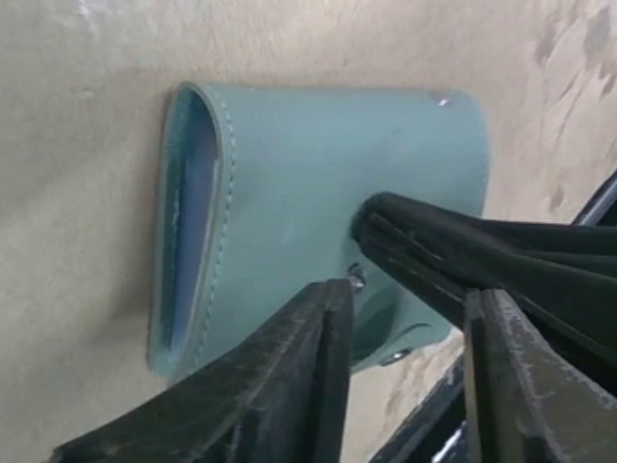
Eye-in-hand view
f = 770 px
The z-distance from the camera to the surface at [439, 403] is 0.321 m.
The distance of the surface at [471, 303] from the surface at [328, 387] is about 0.027 m.
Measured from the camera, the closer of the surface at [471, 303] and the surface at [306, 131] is the surface at [471, 303].
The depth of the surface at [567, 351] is 0.161 m.
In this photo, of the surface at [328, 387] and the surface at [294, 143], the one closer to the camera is the surface at [328, 387].
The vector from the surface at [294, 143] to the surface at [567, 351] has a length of 0.080 m.
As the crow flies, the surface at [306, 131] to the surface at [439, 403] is 0.171 m.
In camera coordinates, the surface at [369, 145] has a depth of 0.204 m.
